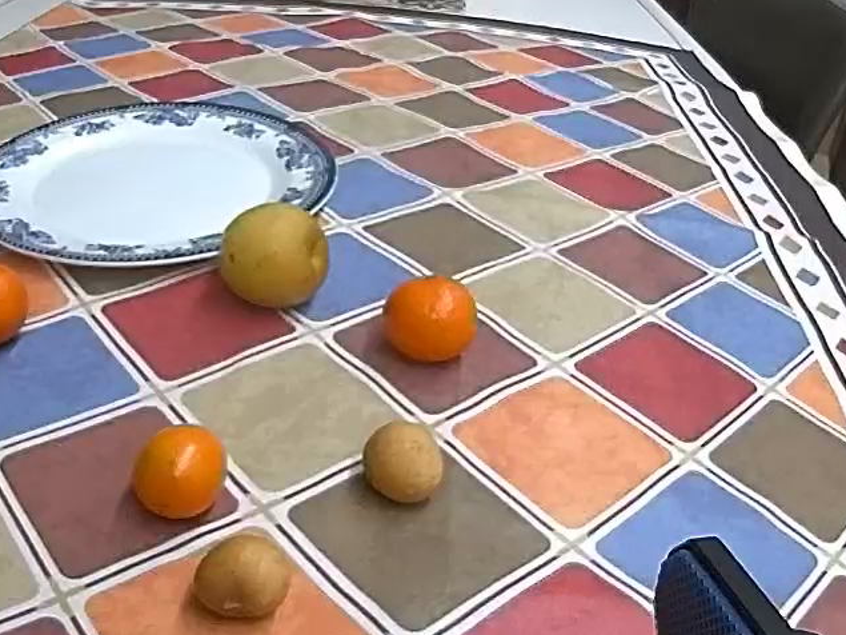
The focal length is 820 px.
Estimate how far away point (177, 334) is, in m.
0.36
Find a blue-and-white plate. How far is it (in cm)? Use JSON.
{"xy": [147, 183], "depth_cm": 48.1}
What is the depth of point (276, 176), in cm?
49.0
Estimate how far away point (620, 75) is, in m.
0.74
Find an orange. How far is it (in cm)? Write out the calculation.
Position in the image: (428, 315)
Edges: (384, 319), (476, 319)
Apparent size = 476 - 384 = 92 px
True size ~ 3.8 cm
Distance = focal length * true size / apparent size = 820 * 3.8 / 92 = 33.9 cm
